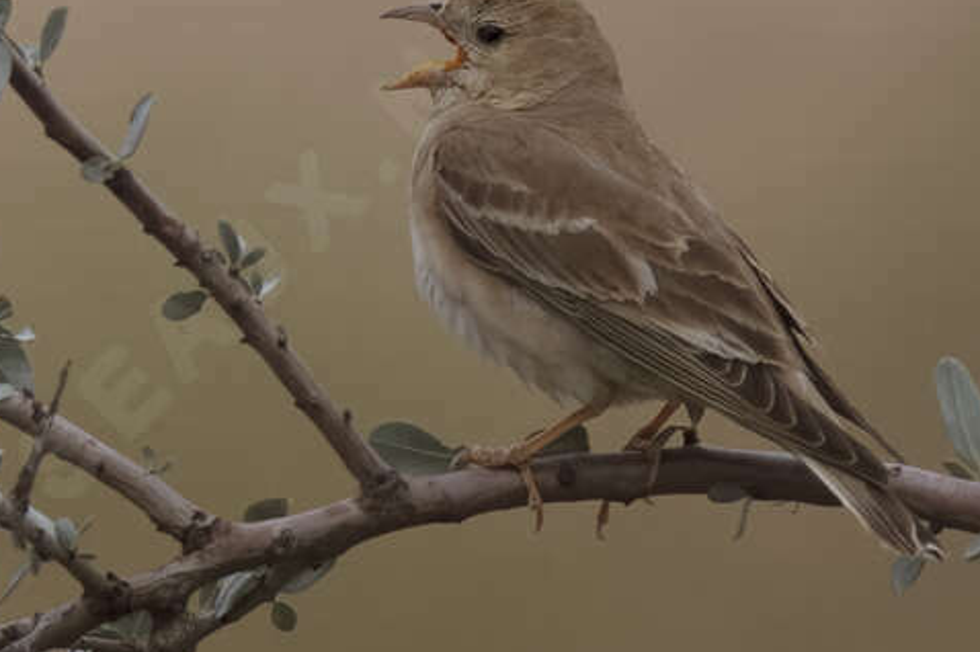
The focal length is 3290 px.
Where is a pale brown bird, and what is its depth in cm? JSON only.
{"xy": [603, 253], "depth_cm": 72.7}
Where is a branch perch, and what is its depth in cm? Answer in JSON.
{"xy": [56, 128], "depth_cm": 52.4}
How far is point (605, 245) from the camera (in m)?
0.728
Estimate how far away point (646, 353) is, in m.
0.691
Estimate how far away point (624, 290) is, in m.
0.712
